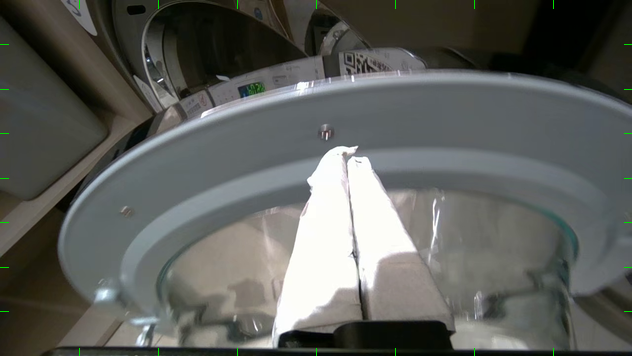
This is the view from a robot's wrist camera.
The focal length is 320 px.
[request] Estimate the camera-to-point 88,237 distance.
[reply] 24.6 cm
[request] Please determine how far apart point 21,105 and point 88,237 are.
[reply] 75.6 cm
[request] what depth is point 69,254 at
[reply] 25.7 cm
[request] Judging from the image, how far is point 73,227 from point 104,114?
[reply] 82.9 cm
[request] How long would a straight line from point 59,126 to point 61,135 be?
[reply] 2.1 cm
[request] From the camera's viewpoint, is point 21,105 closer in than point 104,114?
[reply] yes
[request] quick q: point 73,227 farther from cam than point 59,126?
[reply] no
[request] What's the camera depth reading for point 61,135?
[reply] 83.1 cm
